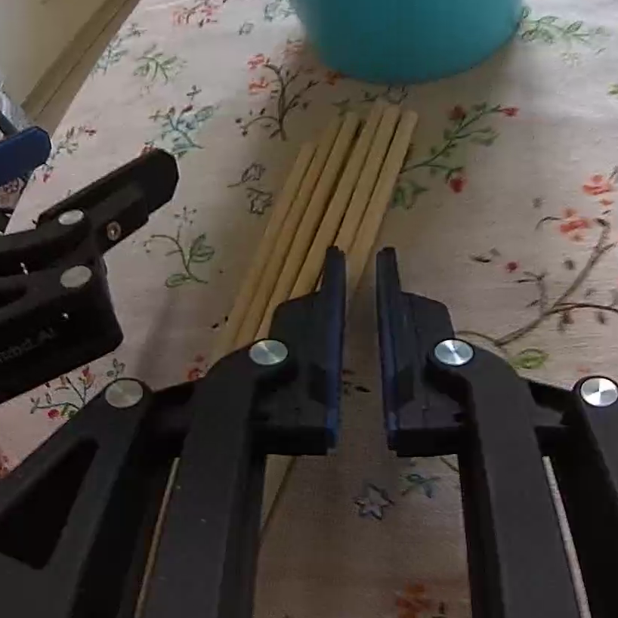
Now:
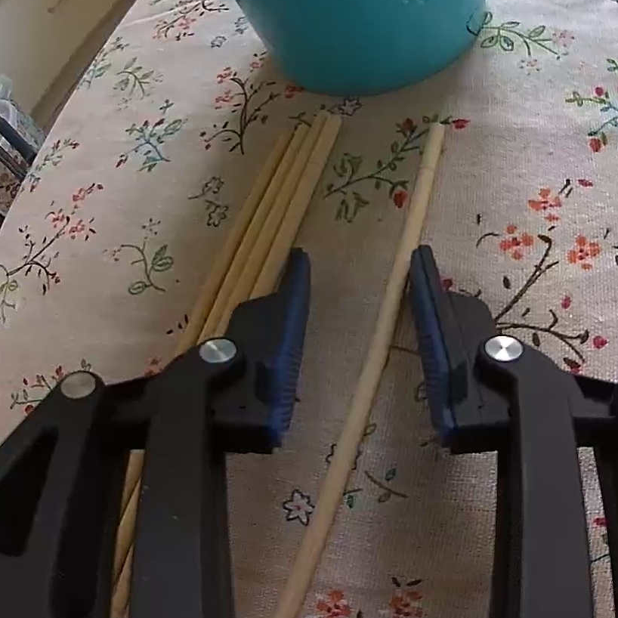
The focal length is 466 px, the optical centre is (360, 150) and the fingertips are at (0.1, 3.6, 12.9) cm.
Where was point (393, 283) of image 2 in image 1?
[458, 268]
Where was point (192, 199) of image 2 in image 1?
[231, 186]
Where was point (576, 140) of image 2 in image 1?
out of view
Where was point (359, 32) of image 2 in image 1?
[415, 19]
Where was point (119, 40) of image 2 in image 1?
[135, 26]
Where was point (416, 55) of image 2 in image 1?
[463, 45]
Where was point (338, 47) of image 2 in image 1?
[391, 34]
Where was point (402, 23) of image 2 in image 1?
[455, 12]
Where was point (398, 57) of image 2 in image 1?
[445, 46]
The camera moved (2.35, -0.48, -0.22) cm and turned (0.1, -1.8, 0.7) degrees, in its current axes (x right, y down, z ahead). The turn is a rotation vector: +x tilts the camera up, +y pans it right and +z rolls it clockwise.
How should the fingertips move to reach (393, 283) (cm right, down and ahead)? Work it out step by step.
Match in image 1: (458, 268)
Lens distortion: small
Corrected for the turn = (458, 268) rotated by (-0.1, 1.8, -0.7) degrees = (475, 268)
Shift in x = 475 - 393 = 82 px
Pixels from centre = 475 - 360 = 115 px
Depth = (focal length * move right - pixels from centre * move ahead) / shift = (466 * 2.35 - 115 * (-0.22)) / 82 = (1095.1 - (-25.3)) / 82 = 1120.4 / 82 = 13.7 cm
Right of the camera: about 1.0 cm
Down from the camera: about 4.1 cm
Offset = (right, down, depth) - fingertips = (1.0, 4.1, 13.7) - (0.1, 3.6, 12.9) = (0.9, 0.5, 0.8) cm
Between the fingers? maybe
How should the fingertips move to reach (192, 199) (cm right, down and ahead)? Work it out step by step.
Match in image 1: (231, 186)
Lens distortion: too large to triangulate
Depth by eye: about 17.6 cm
Right of the camera: about -6.7 cm
Down from the camera: about 1.9 cm
Offset = (right, down, depth) - fingertips = (-6.7, 1.9, 17.6) - (0.1, 3.6, 12.9) = (-6.8, -1.7, 4.7) cm
Between the fingers? no
